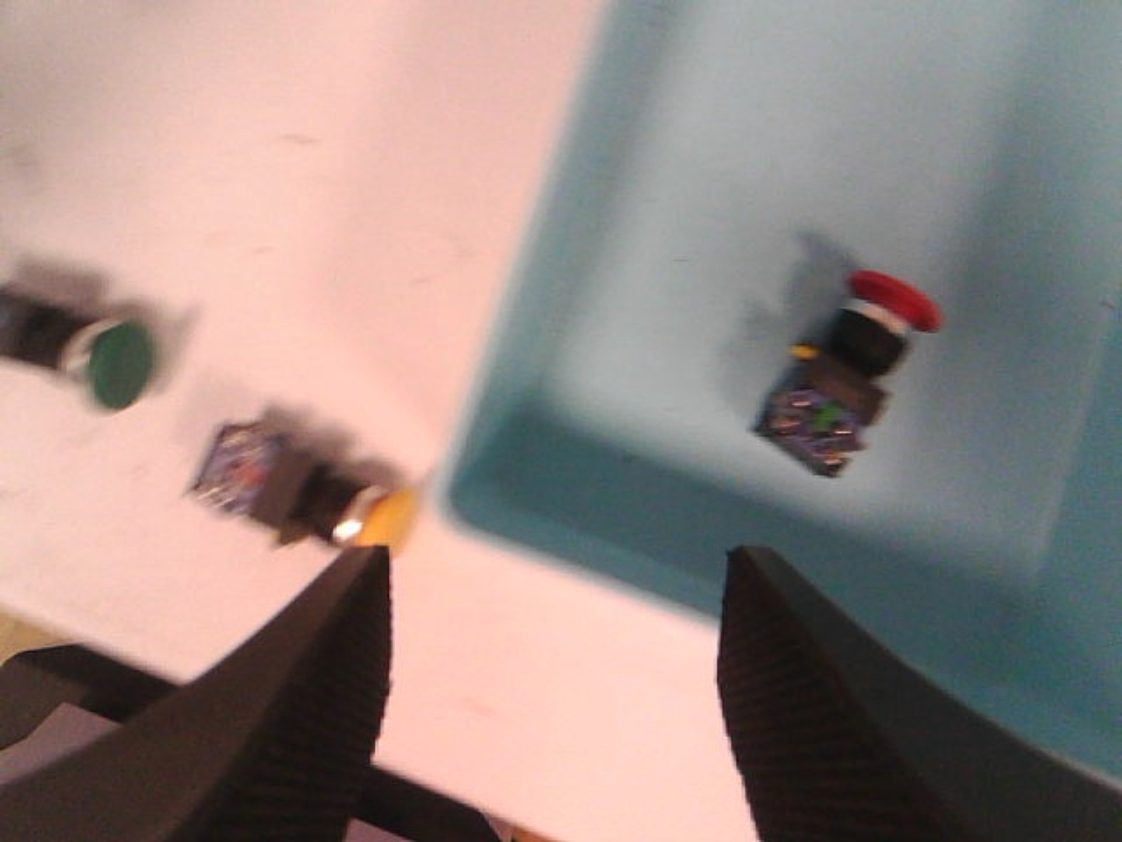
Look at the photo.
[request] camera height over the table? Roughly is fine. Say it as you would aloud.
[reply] Fourteen inches.
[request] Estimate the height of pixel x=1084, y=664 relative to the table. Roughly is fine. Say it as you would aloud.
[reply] Two inches.
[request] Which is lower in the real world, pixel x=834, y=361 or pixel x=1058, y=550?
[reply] Pixel x=1058, y=550.
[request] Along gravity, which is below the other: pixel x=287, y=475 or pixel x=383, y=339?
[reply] Pixel x=383, y=339.
